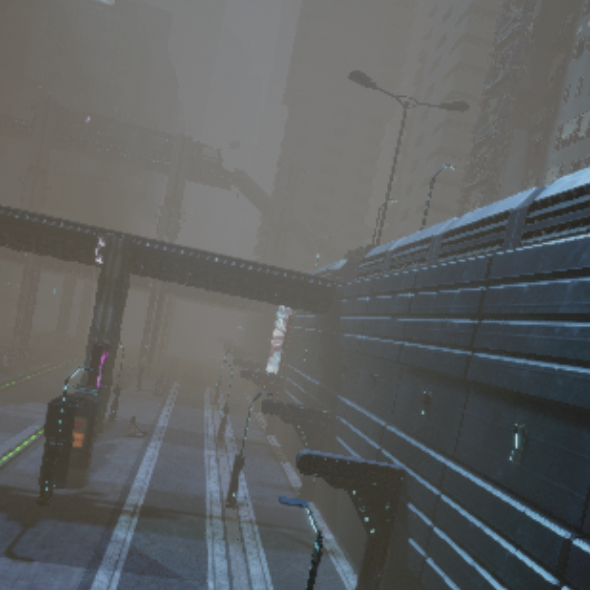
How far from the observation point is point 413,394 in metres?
21.2

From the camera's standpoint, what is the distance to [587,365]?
12.2 meters

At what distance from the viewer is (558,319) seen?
44.6ft

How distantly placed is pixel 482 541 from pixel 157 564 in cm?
1141

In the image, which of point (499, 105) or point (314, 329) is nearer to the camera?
point (314, 329)

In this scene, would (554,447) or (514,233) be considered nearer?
(554,447)

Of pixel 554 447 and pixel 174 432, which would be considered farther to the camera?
pixel 174 432

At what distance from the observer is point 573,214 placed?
1456 centimetres

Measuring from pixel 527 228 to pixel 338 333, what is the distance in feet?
60.2

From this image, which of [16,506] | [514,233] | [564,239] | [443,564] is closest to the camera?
[564,239]

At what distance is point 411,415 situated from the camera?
20894mm

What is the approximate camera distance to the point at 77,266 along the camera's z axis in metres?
68.6

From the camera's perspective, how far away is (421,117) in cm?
7949

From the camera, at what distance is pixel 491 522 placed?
44.9 feet

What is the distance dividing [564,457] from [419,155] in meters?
67.8

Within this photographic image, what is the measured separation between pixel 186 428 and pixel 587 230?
36190 mm

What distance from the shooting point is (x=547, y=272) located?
14206mm

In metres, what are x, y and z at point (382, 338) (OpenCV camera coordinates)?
(3.82, 2.07, 26.26)

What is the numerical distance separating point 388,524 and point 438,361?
18.6 ft

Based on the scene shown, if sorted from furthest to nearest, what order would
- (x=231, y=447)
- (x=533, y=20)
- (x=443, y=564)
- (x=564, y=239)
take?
(x=533, y=20), (x=231, y=447), (x=443, y=564), (x=564, y=239)

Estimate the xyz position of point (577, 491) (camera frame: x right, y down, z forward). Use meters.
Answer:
(5.54, 3.89, 11.38)

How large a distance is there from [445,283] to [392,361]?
4.86 metres

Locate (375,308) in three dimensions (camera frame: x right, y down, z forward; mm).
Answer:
(3665, 802, 27734)
